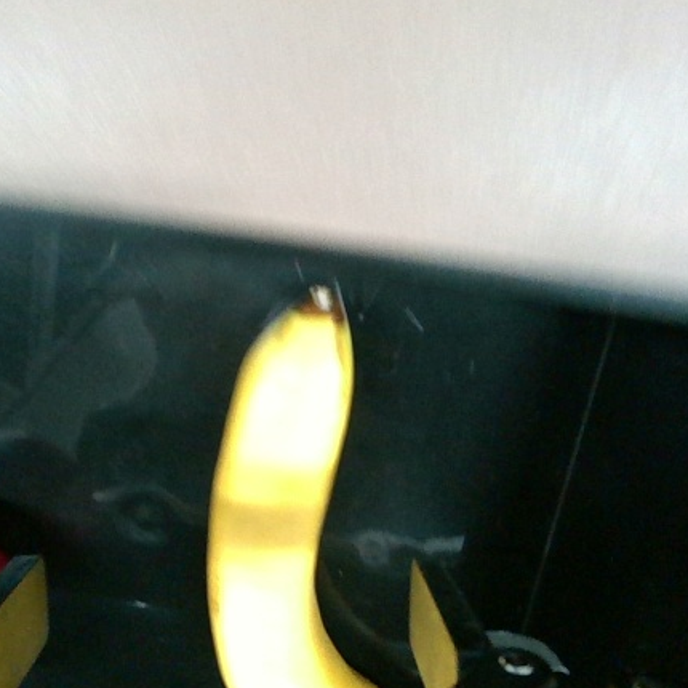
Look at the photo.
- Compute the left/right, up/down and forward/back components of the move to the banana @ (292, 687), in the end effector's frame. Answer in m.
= 0.018 to the right; 0.049 down; 0.035 forward
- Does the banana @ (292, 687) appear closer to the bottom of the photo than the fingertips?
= yep
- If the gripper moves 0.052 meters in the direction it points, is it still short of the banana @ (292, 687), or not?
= nope
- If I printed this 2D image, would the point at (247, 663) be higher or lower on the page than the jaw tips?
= lower
